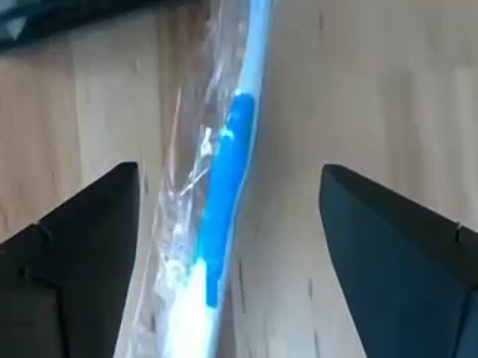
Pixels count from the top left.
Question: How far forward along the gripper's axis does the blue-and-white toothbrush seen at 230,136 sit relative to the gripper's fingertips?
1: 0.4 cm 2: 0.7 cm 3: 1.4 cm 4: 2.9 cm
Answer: 4

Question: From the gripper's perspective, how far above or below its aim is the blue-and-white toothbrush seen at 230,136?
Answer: 0.2 cm up.

